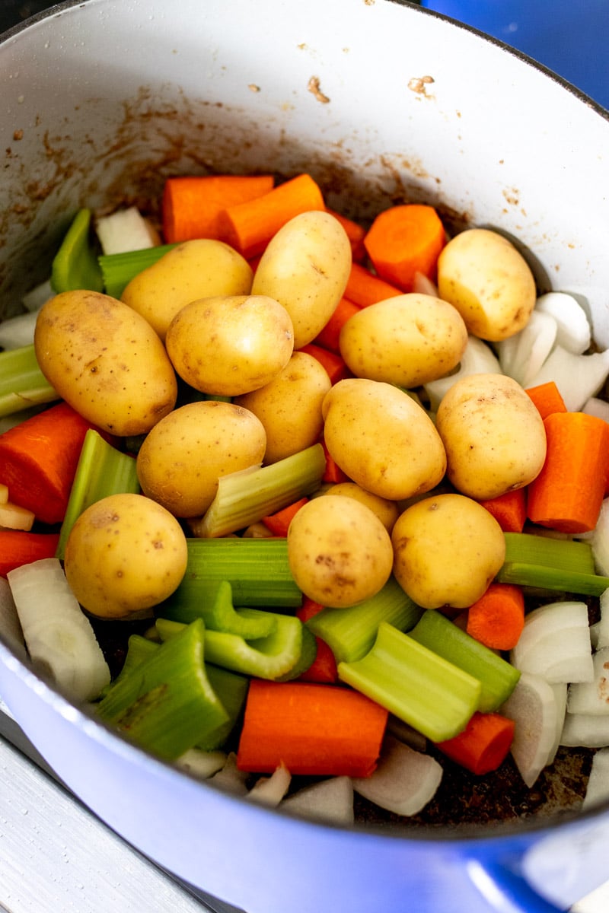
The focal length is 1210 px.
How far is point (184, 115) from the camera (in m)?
0.493
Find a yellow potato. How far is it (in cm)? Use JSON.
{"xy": [105, 361], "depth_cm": 42.5}
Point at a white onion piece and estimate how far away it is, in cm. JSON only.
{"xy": [58, 629], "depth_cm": 39.9}
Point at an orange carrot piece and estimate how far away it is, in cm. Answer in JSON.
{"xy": [310, 730], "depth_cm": 39.4}
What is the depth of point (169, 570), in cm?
39.5
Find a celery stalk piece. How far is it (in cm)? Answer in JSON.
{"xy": [253, 651], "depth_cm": 39.0}
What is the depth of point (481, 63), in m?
0.443
